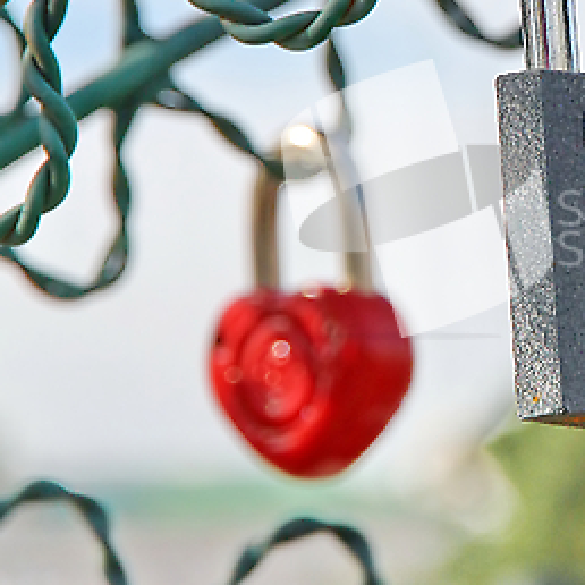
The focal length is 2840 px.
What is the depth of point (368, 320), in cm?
58.9
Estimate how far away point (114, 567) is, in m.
0.488
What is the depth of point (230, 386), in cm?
60.4
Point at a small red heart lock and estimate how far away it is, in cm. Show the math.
Location: (311, 357)
Opposite edges: (311, 130), (320, 475)
Span in pixels = √((320 - 311)² + (475 - 130)²) = 345 px
Actual span ≈ 7.1 cm
Distance = focal length · actual span / span in pixels = 2840 · 7.1 / 345 = 58.4 cm
